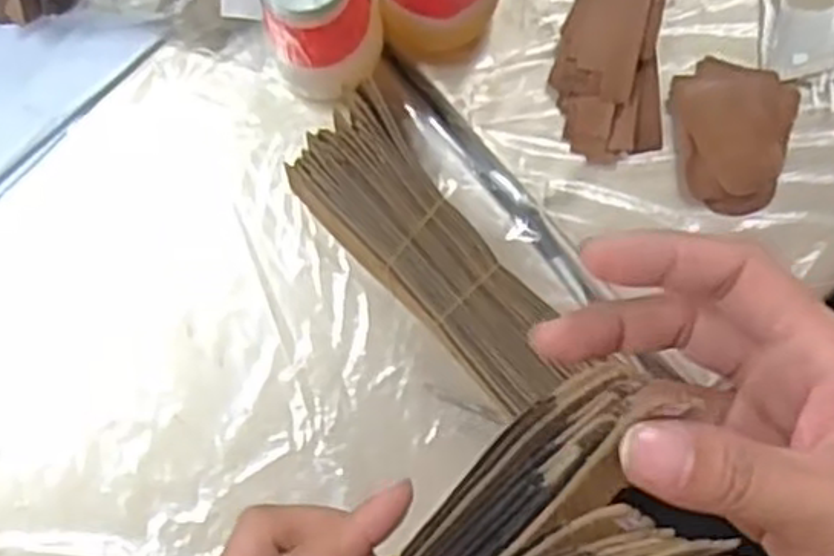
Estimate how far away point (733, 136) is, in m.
0.521
